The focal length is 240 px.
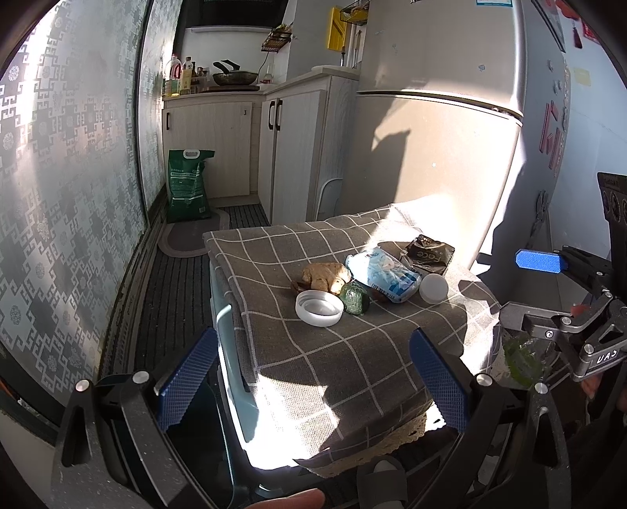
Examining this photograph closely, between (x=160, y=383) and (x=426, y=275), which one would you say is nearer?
(x=160, y=383)

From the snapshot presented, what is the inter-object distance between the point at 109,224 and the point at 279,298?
0.68 meters

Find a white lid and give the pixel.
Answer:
[318, 308]

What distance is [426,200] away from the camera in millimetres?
325

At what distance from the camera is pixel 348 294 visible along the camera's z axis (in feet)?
0.68

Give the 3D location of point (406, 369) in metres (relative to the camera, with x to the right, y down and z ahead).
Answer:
(0.071, 0.082, 0.157)

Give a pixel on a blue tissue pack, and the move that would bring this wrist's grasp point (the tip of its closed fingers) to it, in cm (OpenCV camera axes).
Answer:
[384, 274], offset (7.2, -2.0, 9.8)

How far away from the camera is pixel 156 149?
1.11 metres

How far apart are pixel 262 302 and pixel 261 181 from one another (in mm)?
1267

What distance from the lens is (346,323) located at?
0.19m

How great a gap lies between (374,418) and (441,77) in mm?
436

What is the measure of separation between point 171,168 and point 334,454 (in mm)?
1419

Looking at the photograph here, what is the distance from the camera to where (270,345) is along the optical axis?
0.15 meters

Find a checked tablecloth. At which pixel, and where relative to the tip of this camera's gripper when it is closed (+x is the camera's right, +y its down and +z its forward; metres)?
(314,352), offset (0.002, 0.028, 0.024)

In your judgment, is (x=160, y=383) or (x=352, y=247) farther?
(x=352, y=247)

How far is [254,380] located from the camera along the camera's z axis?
13.4cm

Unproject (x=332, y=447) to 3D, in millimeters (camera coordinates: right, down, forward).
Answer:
(16, 138, 137)

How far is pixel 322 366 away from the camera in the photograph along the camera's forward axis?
14.7 cm

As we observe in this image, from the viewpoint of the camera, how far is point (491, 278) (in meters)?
0.32

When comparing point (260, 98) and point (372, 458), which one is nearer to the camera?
point (372, 458)
